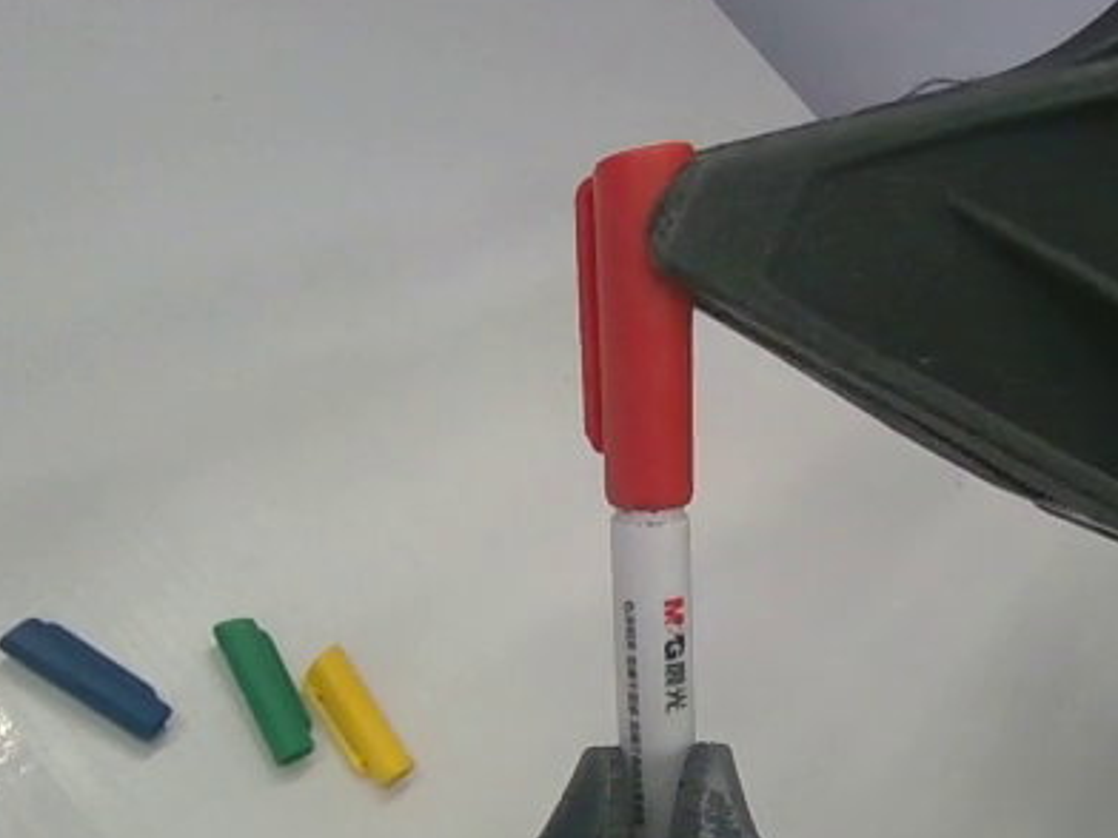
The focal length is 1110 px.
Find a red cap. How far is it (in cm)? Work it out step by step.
Location: (631, 309)
Edges: (634, 152), (634, 508)
Size in pixels = 508 - 152 = 356 px
True size ≈ 4.1 cm
Depth = focal length · true size / size in pixels = 1110 · 4.1 / 356 = 12.8 cm
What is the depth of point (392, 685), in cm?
32.6
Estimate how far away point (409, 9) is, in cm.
49.0
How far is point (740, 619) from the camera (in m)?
0.411
